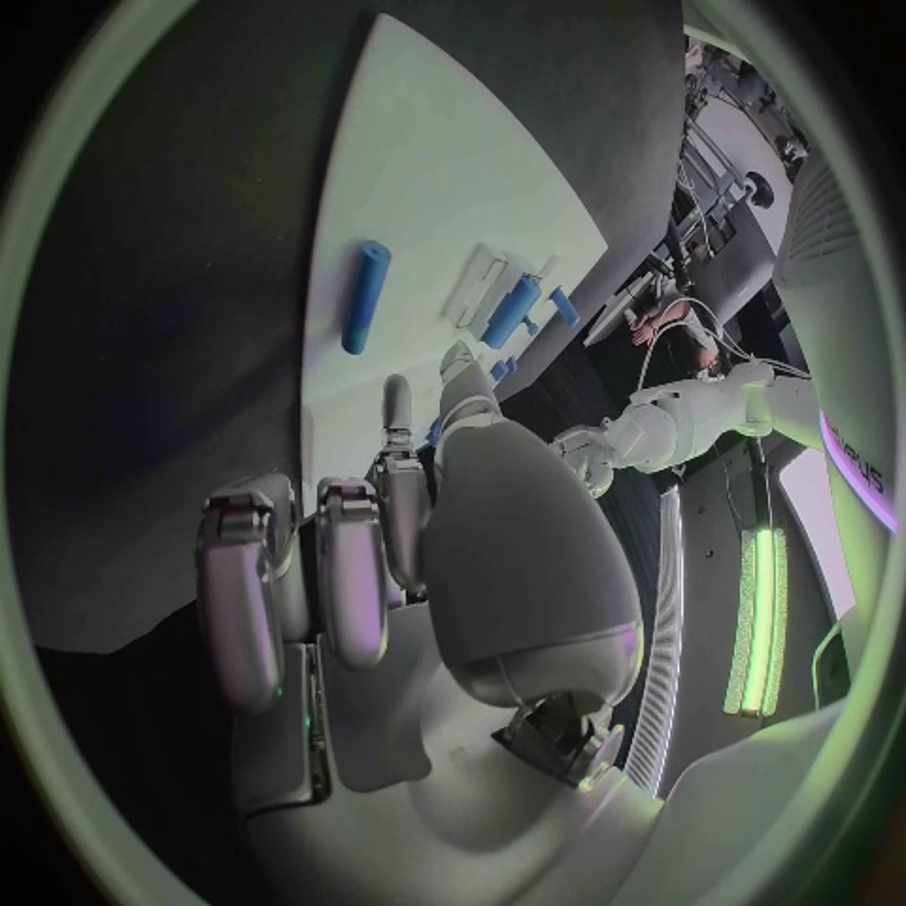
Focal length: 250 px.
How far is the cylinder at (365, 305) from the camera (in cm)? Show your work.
Physical size ≈ 4.7 cm
Endpoints: (355, 353), (378, 244)
Apparent size = sqrt((378 - 355)^2 + (353 - 244)^2) = 111 px
Distance from the camera = focal length * physical size / apparent size = 250 * 4.7 / 111 = 10.6 cm
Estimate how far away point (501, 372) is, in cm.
34.9
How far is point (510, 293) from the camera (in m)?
0.182
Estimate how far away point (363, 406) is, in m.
0.213
